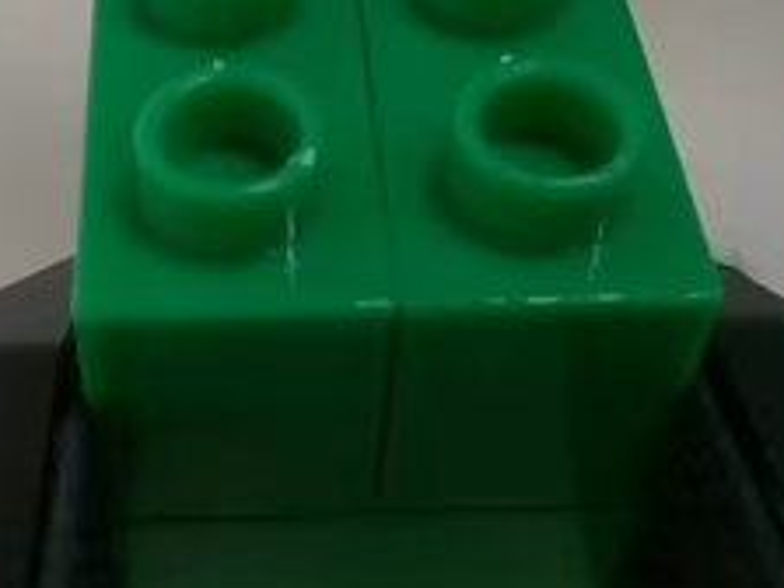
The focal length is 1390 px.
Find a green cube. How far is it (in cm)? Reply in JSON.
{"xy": [232, 278], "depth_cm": 7.1}
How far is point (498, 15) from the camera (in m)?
0.083
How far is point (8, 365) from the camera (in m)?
0.077
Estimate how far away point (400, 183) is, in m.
0.075
